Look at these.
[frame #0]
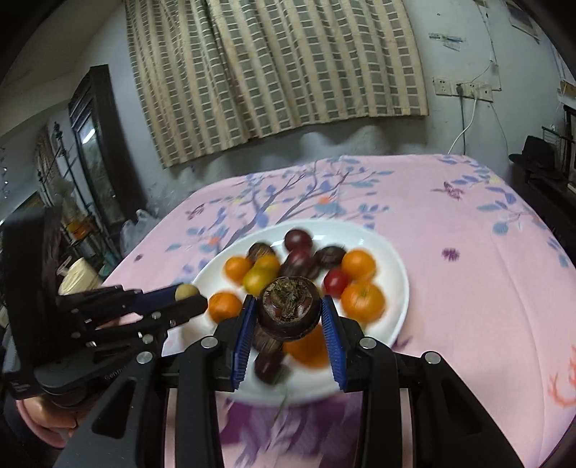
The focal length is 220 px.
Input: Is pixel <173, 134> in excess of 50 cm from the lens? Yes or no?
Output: Yes
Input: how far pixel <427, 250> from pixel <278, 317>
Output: ~23.5 cm
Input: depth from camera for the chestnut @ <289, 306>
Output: ~11.0 cm
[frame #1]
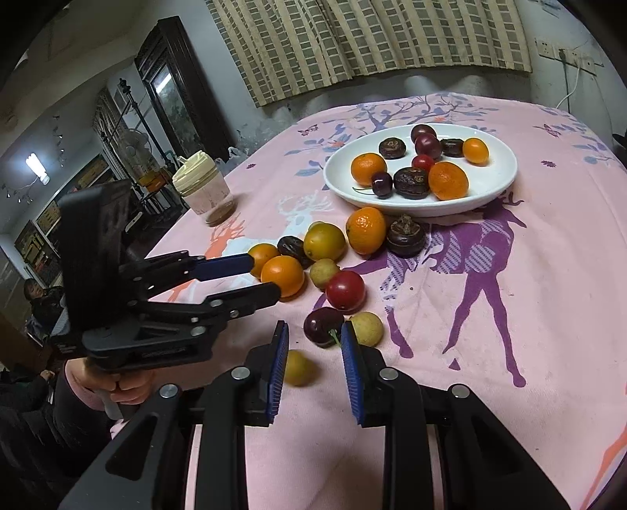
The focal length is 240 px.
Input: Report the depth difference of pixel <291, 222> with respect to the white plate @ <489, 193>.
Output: ~14.2 cm
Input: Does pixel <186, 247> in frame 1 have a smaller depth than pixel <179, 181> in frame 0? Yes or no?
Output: Yes
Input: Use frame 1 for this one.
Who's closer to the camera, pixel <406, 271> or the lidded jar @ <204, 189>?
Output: Pixel <406, 271>
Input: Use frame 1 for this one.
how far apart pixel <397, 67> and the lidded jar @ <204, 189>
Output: ~90.0 cm
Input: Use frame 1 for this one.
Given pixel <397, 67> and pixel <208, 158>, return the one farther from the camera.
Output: Pixel <397, 67>
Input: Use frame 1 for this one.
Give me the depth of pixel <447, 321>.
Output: ~14.7 cm
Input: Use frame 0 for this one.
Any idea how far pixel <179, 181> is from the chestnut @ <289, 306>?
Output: ~139.8 cm
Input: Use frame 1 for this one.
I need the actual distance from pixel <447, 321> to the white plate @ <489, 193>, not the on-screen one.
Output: ~12.1 cm
